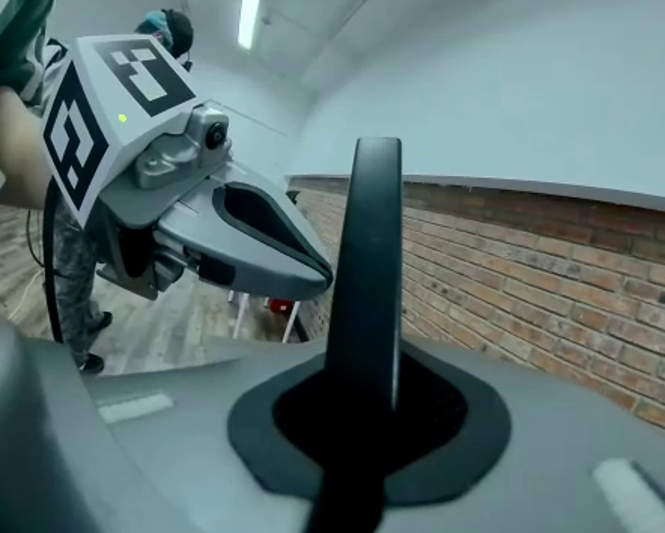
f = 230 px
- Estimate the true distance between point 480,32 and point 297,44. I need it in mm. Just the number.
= 2676
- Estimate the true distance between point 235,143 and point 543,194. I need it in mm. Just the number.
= 3961
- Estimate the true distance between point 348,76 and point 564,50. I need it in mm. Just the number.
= 2671
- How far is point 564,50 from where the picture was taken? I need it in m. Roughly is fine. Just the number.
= 0.31
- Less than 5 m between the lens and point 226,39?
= Yes
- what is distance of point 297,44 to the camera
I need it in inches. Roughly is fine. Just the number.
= 88
